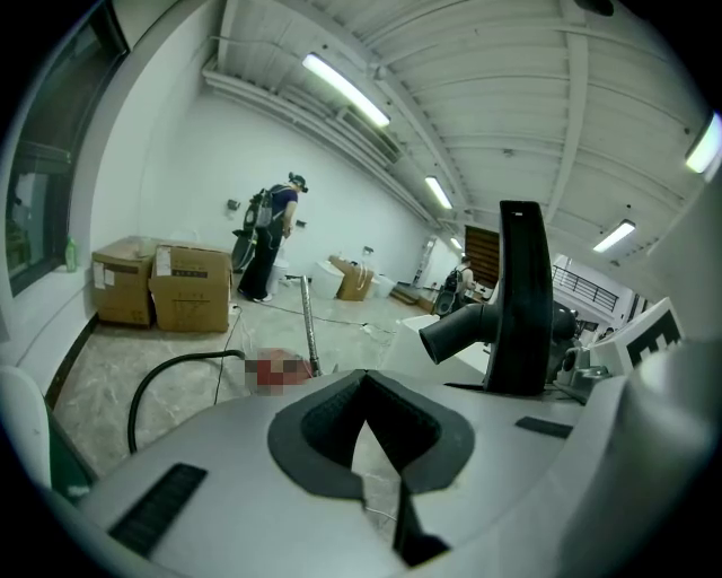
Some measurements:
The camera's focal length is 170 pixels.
Q1. Is the spot at (487, 318) located more distant from the camera compared to the spot at (245, 193)?
A1. No

Q2. Is the spot at (316, 285) located more distant from the camera compared to the spot at (487, 281)?
A2. No

Q3. Is the spot at (313, 165) located more distant from the camera compared to the spot at (355, 169)?
A3. No

Q4. What is the depth value of the spot at (490, 198)?
A4. 2.7 m

Q5. How far apart are the spot at (355, 169) and the spot at (487, 318) in real space, point to point?
A5. 3.6 m

